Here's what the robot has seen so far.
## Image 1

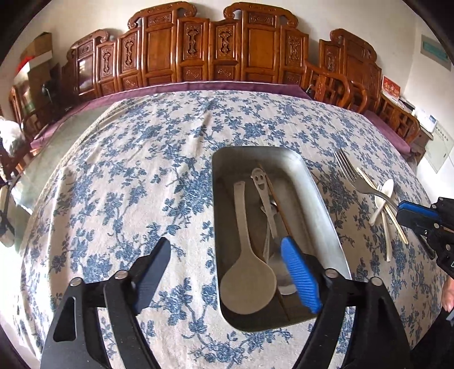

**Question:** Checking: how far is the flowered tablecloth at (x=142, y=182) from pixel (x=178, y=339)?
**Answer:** about 22.7 cm

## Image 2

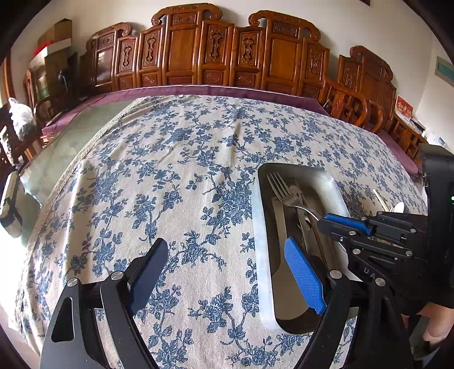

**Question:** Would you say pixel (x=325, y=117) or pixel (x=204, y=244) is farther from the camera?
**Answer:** pixel (x=325, y=117)

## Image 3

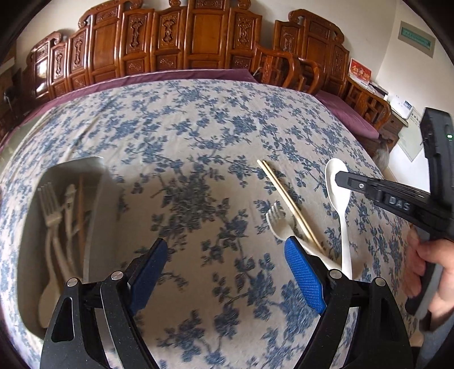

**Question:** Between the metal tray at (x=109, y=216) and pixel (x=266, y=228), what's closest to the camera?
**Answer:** the metal tray at (x=109, y=216)

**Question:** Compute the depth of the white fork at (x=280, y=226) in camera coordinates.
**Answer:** about 19.8 cm

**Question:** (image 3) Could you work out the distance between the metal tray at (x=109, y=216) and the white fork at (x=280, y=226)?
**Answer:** about 19.2 cm

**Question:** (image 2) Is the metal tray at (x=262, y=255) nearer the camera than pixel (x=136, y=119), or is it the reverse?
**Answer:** the metal tray at (x=262, y=255)

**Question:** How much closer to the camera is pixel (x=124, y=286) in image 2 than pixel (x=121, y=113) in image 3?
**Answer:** 24.8 cm

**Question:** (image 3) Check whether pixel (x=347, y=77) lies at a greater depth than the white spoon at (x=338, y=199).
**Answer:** yes

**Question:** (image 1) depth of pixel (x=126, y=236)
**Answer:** about 19.5 cm

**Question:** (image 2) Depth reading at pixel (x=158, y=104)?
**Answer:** about 48.2 cm

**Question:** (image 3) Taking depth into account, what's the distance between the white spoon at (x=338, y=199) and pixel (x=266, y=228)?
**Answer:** about 9.6 cm

